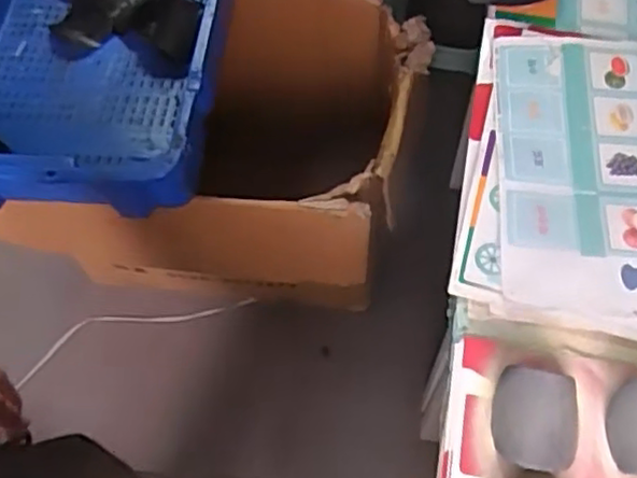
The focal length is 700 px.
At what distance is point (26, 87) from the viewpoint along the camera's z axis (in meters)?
1.190

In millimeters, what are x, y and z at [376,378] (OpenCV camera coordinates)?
(125, 290, 1514)

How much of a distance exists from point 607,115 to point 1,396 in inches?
30.98

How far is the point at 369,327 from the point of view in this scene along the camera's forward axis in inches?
60.77

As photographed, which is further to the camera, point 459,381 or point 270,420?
point 270,420

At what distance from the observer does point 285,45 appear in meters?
1.325

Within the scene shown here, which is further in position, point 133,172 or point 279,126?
point 279,126

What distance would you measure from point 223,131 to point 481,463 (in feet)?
3.060

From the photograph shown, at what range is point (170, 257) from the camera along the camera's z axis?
1.156 metres

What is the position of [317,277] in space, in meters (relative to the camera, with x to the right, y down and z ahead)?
(0.001, 0.058, 1.130)

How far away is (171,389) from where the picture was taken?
5.339 ft

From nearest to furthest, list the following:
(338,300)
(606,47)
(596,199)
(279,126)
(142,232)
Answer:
1. (596,199)
2. (606,47)
3. (142,232)
4. (279,126)
5. (338,300)

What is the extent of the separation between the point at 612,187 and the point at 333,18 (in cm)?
64.2

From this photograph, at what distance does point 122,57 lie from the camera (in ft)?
3.861

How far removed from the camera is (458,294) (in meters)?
0.807

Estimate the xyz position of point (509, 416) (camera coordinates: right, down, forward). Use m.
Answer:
(0.189, 0.172, 0.699)

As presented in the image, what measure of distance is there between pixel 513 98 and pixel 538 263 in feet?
0.791

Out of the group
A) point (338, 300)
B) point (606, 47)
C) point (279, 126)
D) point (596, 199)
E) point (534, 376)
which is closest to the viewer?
point (534, 376)

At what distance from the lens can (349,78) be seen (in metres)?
1.355

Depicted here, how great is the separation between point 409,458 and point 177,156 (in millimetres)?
880

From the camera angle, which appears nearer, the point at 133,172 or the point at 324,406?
the point at 133,172

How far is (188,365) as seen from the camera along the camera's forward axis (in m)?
1.633

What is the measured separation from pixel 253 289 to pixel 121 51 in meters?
0.642
